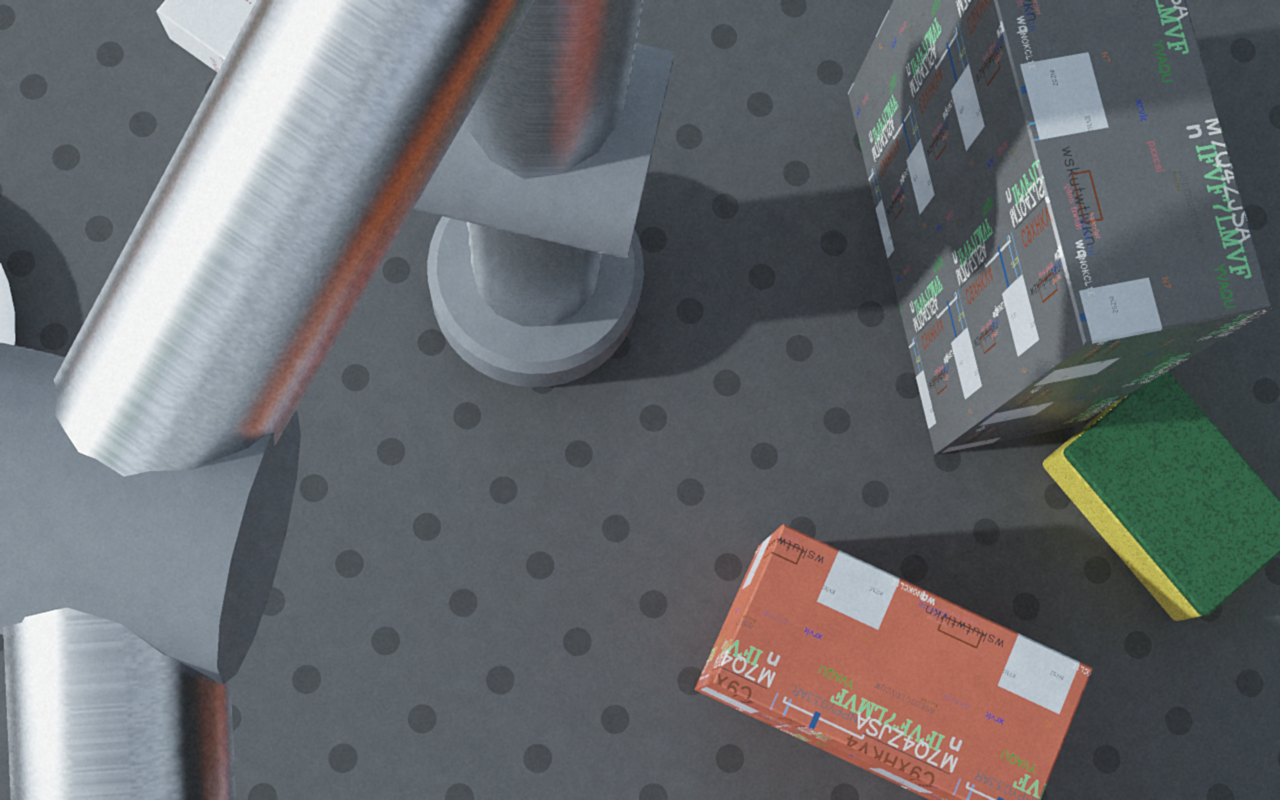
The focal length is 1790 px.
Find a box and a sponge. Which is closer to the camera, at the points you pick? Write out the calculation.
Box: pixel (1050, 205), depth ≈ 56.4 cm
Sponge: pixel (1171, 497), depth ≈ 72.5 cm
Comparison: 56.4 < 72.5
Closer: box
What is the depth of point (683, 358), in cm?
76.0
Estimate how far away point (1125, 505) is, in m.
0.72
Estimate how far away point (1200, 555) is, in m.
0.72
